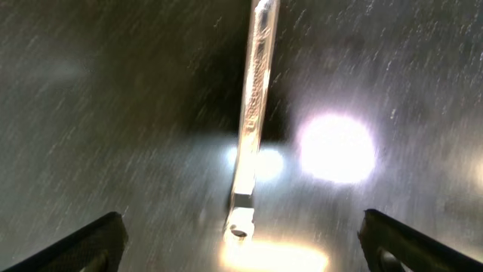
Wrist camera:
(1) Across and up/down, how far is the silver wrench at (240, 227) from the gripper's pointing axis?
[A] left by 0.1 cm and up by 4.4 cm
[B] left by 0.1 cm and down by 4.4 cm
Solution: [B]
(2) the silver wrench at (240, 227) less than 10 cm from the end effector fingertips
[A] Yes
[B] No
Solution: [A]
